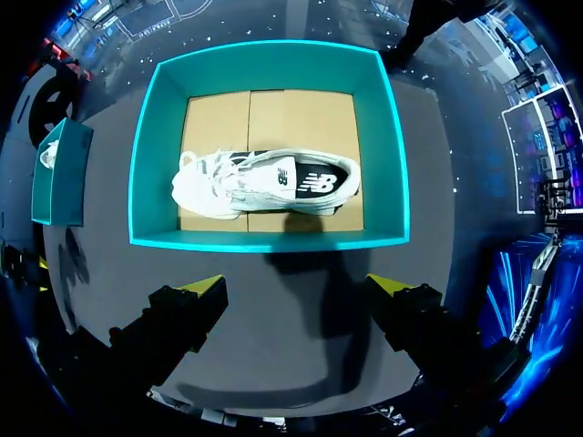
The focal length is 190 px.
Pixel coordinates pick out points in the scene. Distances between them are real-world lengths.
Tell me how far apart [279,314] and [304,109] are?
40.3 cm

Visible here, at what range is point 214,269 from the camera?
333 mm

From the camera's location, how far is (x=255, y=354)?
1.090 ft

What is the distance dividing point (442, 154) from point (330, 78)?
329mm

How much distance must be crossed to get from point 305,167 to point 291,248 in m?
0.136

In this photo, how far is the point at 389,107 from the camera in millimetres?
220

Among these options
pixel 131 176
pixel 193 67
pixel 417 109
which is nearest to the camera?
pixel 131 176

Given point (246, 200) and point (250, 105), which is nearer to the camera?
point (246, 200)

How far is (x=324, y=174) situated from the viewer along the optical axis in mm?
292

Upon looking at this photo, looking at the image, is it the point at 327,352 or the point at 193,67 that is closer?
the point at 193,67

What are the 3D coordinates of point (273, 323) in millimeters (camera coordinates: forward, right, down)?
(337, -44, 227)

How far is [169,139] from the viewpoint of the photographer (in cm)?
28.5

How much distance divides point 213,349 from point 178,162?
0.415 m

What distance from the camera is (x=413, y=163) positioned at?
362 mm

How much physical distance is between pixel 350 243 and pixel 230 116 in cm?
31.5

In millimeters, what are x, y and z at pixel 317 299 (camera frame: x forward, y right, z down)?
(343, 41, 171)

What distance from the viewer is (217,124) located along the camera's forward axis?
331mm

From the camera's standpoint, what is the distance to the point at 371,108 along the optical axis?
0.908ft

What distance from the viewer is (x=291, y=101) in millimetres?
339

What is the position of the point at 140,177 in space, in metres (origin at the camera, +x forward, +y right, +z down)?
(0.210, -0.224, -0.046)

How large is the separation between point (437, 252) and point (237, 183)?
0.452 m

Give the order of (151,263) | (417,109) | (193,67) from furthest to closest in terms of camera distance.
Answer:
(417,109)
(151,263)
(193,67)

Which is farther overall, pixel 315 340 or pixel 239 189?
pixel 315 340
